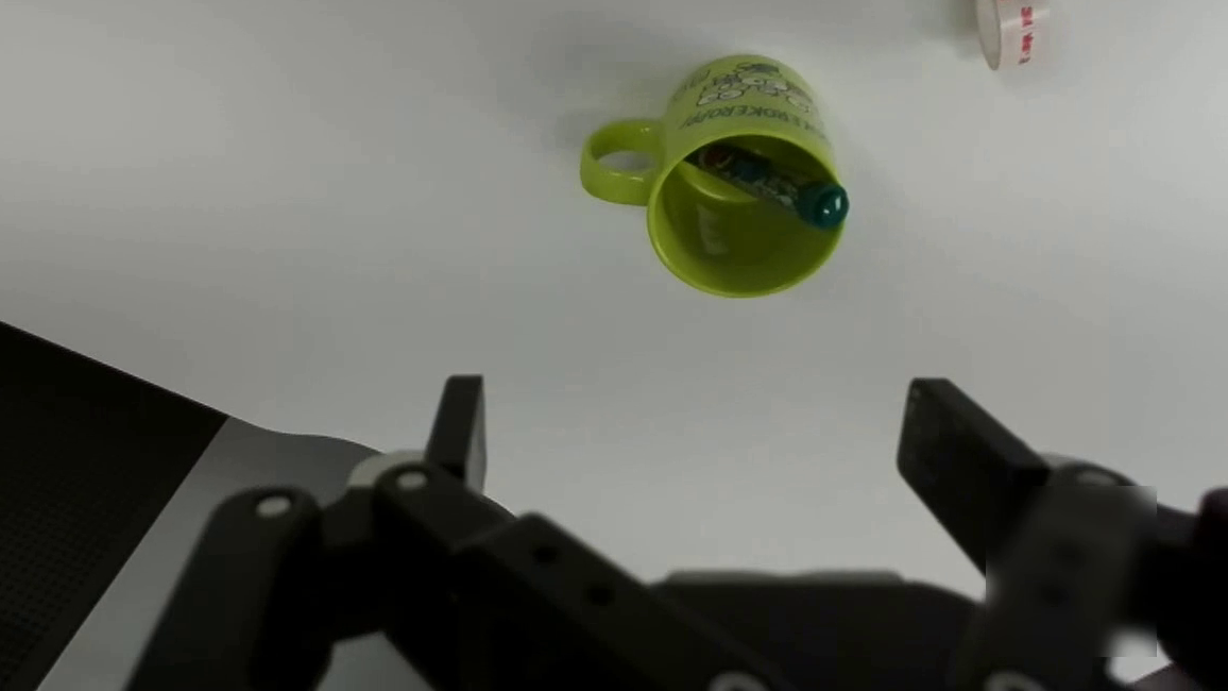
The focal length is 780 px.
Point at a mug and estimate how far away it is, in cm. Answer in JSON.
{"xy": [749, 105], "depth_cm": 33.6}
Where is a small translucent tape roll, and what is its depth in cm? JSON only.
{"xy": [1022, 16], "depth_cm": 32.5}
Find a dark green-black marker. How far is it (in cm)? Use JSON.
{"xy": [766, 185], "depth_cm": 34.3}
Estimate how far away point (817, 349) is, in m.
0.496
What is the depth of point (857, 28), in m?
0.377
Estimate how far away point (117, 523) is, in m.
0.848
